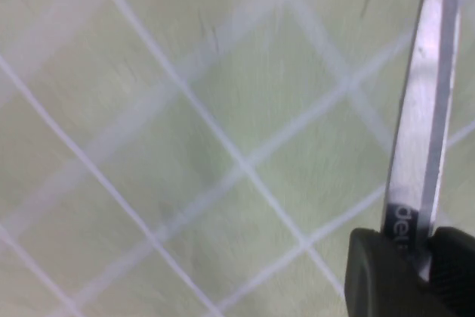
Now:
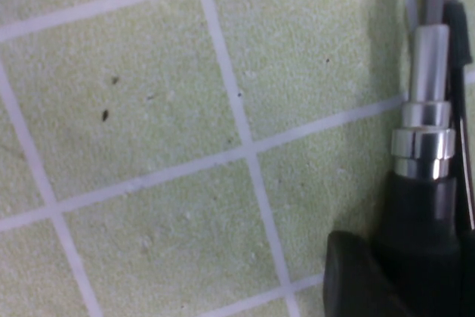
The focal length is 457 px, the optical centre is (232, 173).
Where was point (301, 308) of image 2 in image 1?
out of view
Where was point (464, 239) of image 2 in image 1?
on the gripper
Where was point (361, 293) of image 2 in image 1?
on the gripper
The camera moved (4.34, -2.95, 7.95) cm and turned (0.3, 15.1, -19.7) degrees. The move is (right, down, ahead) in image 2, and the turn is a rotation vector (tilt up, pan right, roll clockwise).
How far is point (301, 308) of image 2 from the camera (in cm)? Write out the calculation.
In image 1: out of view, so can't triangulate
Depth ~ 12.0 cm
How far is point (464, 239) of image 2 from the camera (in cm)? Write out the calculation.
In image 1: it moves with the camera, so can't triangulate
Depth ~ 10.9 cm
